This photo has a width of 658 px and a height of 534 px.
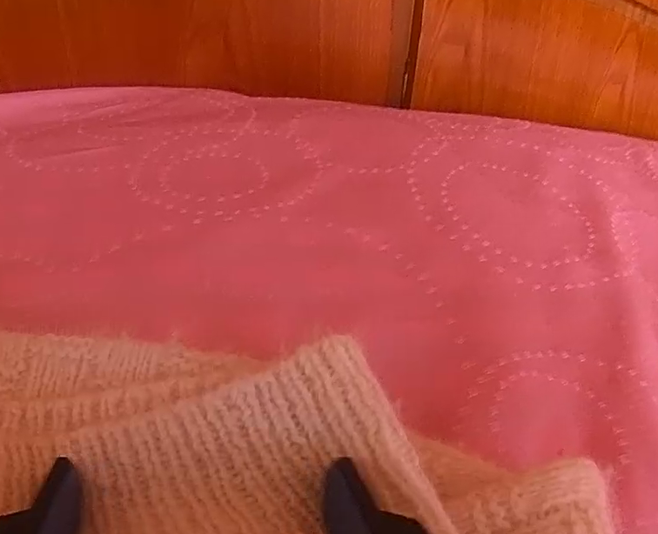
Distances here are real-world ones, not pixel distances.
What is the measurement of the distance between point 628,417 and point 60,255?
245 mm

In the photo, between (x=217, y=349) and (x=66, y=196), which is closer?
(x=217, y=349)

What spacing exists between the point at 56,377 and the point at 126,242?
3.73 inches

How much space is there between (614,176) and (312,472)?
1.177 feet

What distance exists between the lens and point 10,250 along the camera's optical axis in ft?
0.692

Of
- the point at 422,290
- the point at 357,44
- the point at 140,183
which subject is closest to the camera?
the point at 422,290

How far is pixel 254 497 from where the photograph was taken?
0.117 m

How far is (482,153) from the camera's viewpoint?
0.348 m

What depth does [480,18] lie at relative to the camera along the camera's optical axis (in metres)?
0.434

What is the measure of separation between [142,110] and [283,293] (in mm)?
218

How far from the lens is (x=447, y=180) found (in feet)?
1.006

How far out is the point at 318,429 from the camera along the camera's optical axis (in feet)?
0.417

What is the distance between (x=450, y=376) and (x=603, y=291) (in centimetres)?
11.7

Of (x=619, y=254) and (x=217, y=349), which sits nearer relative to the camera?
(x=217, y=349)

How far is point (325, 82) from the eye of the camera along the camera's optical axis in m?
0.441

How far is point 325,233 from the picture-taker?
0.247m

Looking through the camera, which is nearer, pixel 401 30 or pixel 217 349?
pixel 217 349

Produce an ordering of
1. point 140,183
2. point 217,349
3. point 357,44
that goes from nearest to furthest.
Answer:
point 217,349
point 140,183
point 357,44

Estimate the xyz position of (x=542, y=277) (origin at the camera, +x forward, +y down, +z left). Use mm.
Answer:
(245, 2, -104)

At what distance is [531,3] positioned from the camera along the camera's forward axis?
432mm

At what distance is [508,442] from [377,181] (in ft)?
0.552

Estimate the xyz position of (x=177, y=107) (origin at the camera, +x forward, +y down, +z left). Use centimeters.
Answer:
(35.8, -11.5, 10.1)

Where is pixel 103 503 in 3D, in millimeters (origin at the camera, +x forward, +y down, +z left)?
(109, 56, 52)
